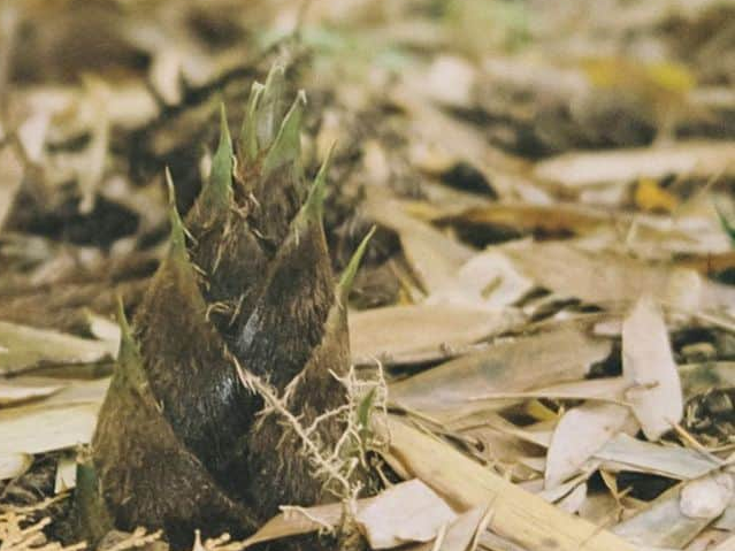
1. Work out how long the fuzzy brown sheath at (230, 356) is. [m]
0.123
